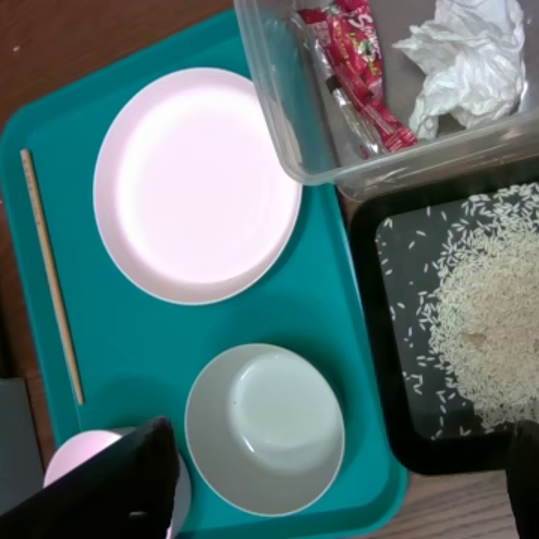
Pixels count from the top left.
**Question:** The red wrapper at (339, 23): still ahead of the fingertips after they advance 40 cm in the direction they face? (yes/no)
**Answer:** no

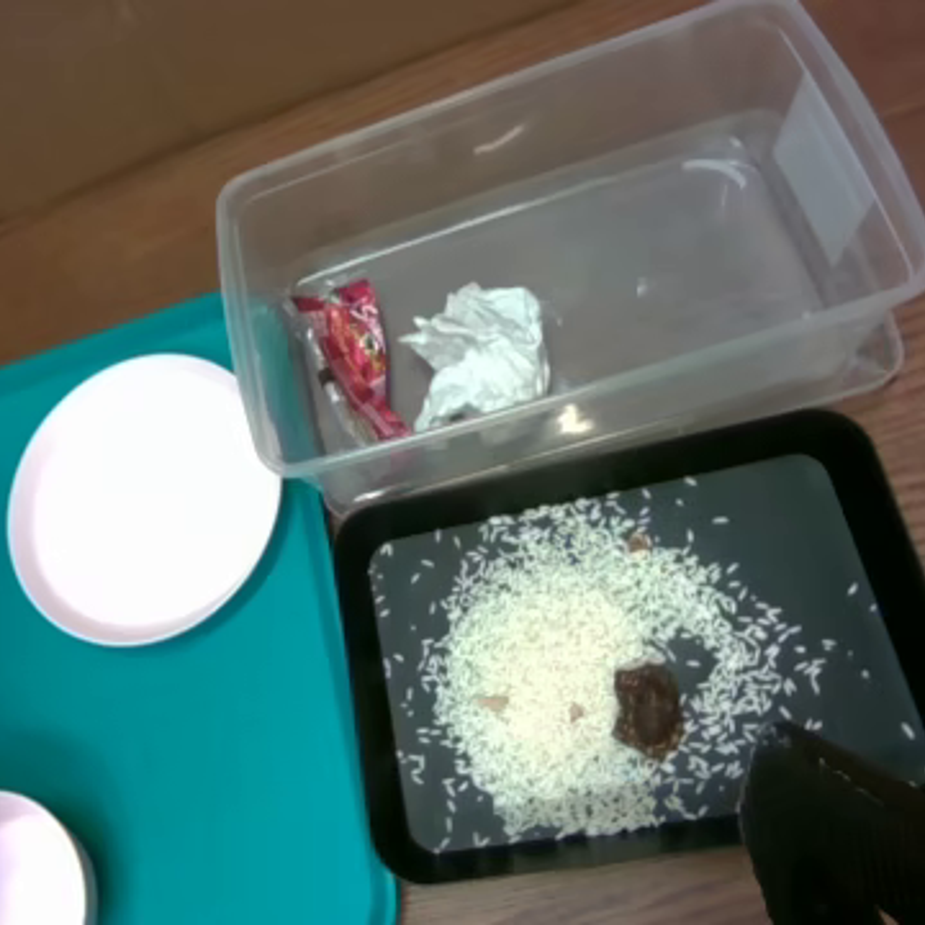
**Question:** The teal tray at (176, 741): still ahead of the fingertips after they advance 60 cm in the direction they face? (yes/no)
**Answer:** no

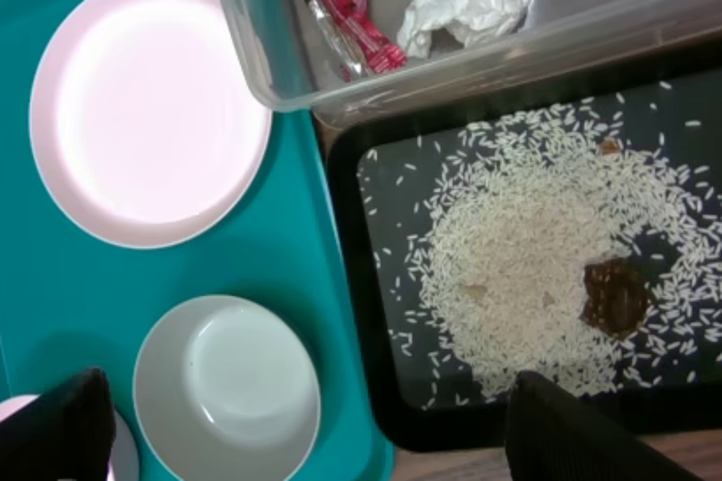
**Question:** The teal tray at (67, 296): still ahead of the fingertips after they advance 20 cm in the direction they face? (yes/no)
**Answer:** yes

